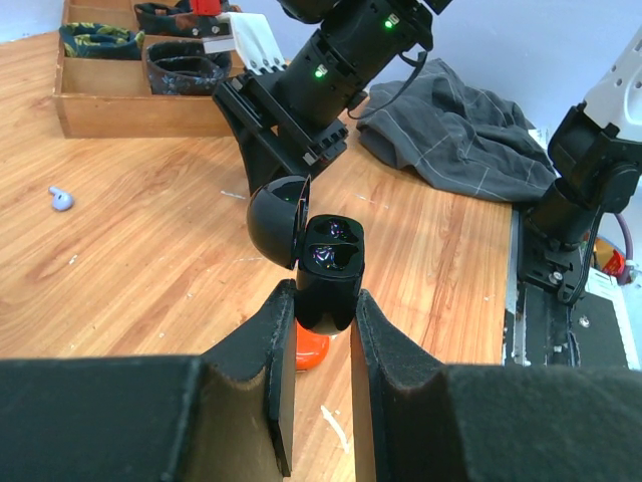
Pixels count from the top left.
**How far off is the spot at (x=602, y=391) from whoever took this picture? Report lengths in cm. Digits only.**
3.2

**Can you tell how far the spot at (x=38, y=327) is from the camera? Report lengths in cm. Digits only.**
26.7

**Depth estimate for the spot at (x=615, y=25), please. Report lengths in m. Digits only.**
0.573

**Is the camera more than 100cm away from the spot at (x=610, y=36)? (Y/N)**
N

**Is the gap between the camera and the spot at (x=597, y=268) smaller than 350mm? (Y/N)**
N

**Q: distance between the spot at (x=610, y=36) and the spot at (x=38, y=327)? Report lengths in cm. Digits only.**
79.2

